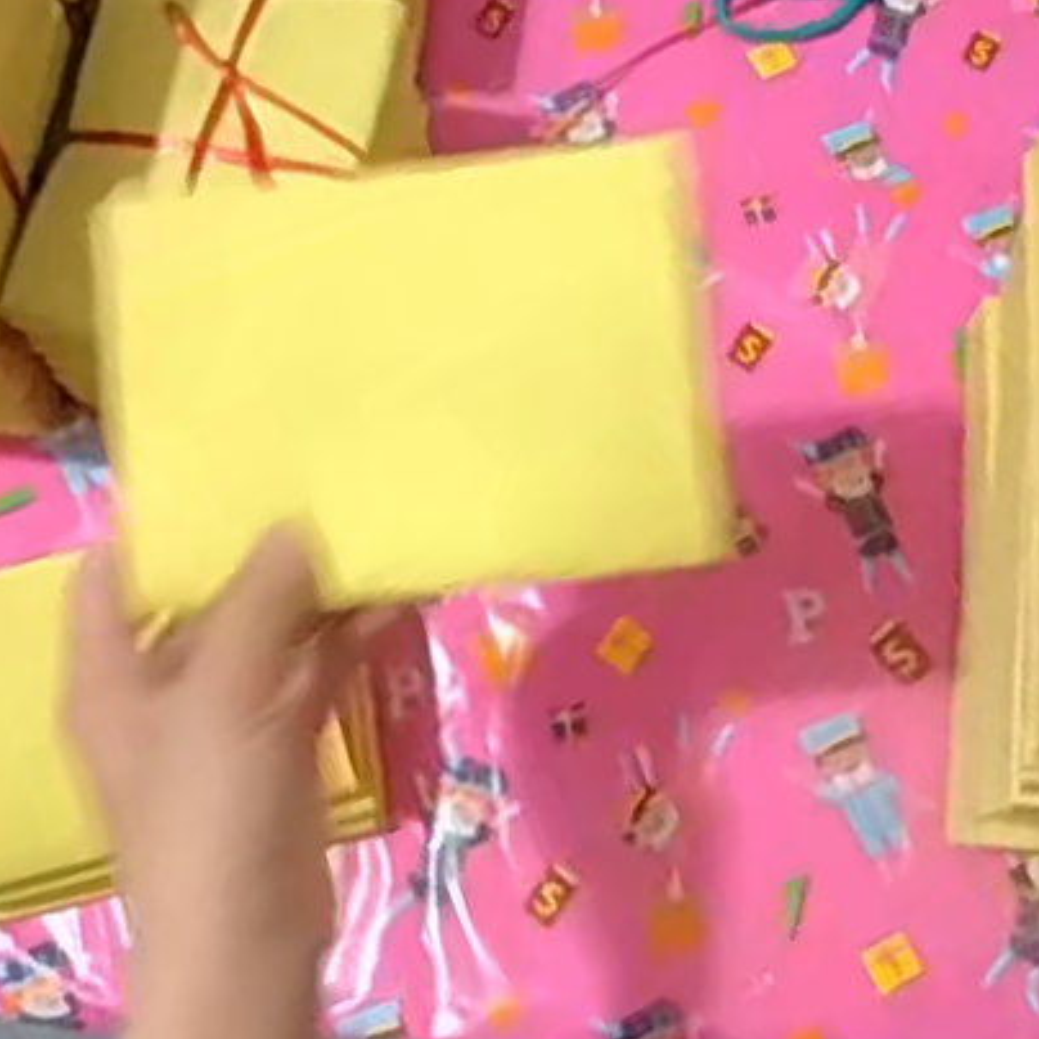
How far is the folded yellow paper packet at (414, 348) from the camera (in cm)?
41.2
